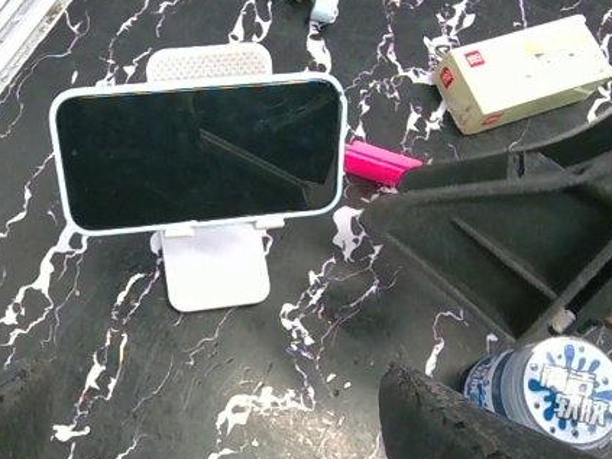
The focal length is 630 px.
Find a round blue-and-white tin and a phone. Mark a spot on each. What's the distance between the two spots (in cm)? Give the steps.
Round blue-and-white tin: pixel (549, 382), depth: about 34.6 cm
Phone: pixel (183, 151), depth: about 32.3 cm
Offset across the image: about 23.6 cm
Depth offset = 34.6 - 32.3 = 2.3 cm
Total distance = sqrt(offset across the image^2 + depth offset^2) = sqrt(23.6^2 + 2.3^2) = 23.7 cm
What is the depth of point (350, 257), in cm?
42.8
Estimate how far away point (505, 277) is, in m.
0.23
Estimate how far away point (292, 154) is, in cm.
33.2
